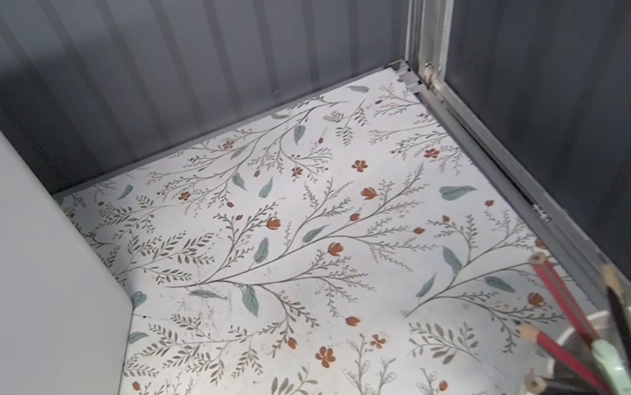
farther from lens, the spot at pixel [362, 181] or the spot at pixel [444, 74] = the spot at pixel [444, 74]
range the spot at pixel [444, 74] to the spot at pixel [12, 7] = 21.3 in
the spot at pixel [395, 37] depth (from camera) = 24.1 in
true distance the spot at pixel [362, 181] to the spot at pixel [511, 385] = 8.8 in
the spot at pixel [511, 385] z-depth = 13.7 in
the spot at pixel [454, 65] depth value = 23.8 in
distance from the spot at pixel [451, 83] to the spot at pixel [395, 37] = 3.7 in
depth at the spot at pixel [451, 83] = 24.5 in
